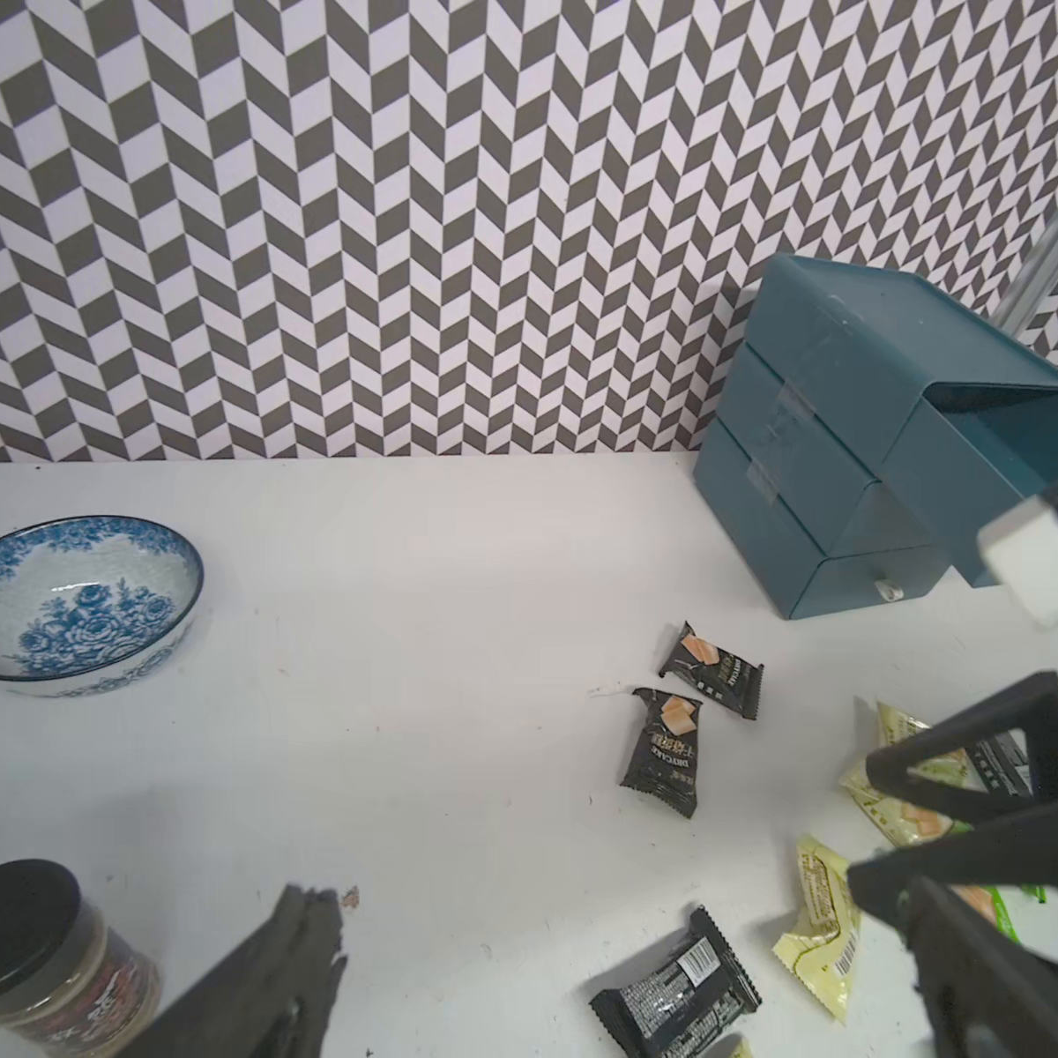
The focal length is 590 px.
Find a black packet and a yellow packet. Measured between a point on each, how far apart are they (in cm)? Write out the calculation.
Black packet: at (710, 666), depth ~ 47.8 cm
Yellow packet: at (815, 949), depth ~ 34.5 cm
Offset in the image plane ~ 13.5 cm
Depth offset = 47.8 - 34.5 = 13.3 cm
Straight-line distance = sqrt(offset in the image plane**2 + depth offset**2) = sqrt(13.5**2 + 13.3**2) = 19.0 cm
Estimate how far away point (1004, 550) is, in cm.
17.6
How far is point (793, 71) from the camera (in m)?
0.50
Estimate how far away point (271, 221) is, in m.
0.43
